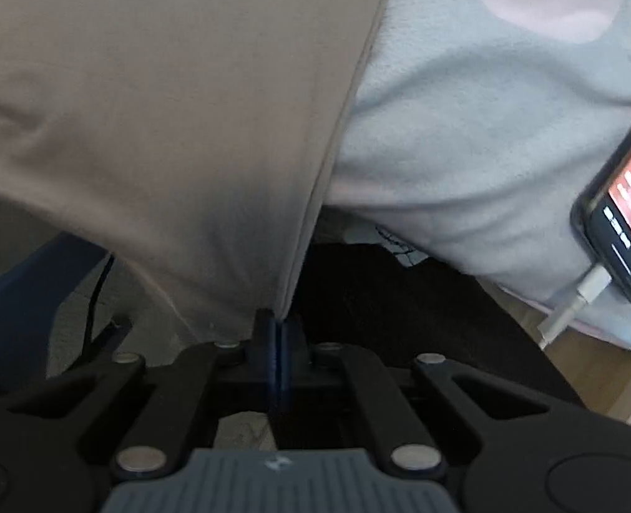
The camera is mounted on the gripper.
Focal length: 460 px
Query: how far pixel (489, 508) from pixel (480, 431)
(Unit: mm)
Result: approx. 17 millimetres
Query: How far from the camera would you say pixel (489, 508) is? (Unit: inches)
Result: approx. 2.0 inches
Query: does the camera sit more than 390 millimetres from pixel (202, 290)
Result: no
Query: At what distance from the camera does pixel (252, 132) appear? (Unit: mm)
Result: approx. 141 millimetres
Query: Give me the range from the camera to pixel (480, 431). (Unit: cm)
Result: approx. 6.6 centimetres
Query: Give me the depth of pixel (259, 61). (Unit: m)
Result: approx. 0.129 metres
